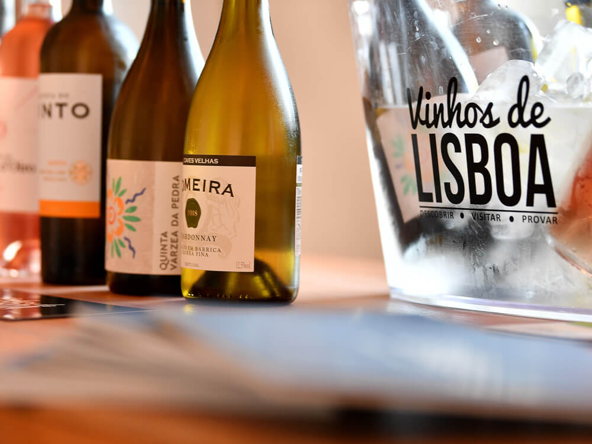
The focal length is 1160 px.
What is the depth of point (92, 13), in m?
0.915
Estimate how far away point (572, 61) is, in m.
0.760
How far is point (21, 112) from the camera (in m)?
0.973
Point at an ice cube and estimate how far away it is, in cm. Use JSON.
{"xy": [508, 82], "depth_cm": 77.2}
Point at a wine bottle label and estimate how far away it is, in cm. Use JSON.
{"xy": [70, 145], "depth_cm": 91.0}
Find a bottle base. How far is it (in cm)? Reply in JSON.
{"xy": [242, 286], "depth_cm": 80.6}
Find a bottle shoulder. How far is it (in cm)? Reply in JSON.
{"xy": [87, 41], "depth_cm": 90.2}
